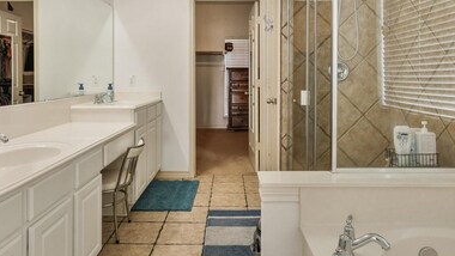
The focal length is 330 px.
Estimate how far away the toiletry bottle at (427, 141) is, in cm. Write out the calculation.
Opposite edges: (424, 120), (427, 167)
True size ≈ 26.1 cm
Size in the image = √((427 - 424)² + (167 - 120)²) = 47 px
Depth = focal length · true size / size in the image = 330 · 26.1 / 47 = 183.3 cm
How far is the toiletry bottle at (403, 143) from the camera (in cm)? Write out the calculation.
Opposite edges: (403, 125), (403, 166)
True size ≈ 24.0 cm
Size in the image = 166 - 125 = 41 px
Depth = focal length · true size / size in the image = 330 · 24.0 / 41 = 193.2 cm
